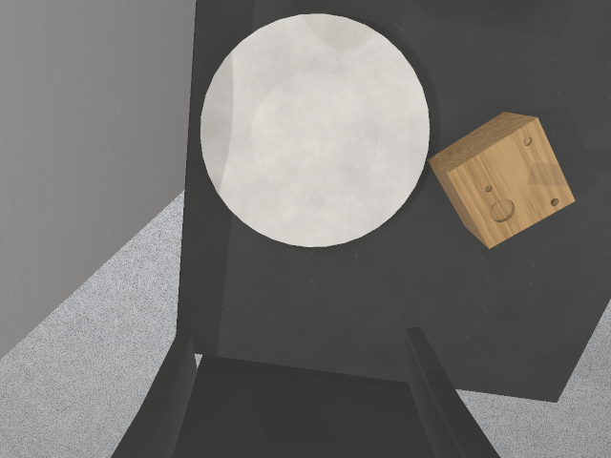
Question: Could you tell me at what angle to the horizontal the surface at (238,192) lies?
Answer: ~15°

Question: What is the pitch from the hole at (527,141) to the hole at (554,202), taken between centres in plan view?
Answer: ~6.8 centimeters

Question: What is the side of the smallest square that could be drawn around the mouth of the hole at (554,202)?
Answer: ~0.8 centimeters

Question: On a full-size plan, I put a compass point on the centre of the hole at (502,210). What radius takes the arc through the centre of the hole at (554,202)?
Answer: ~4.9 centimeters

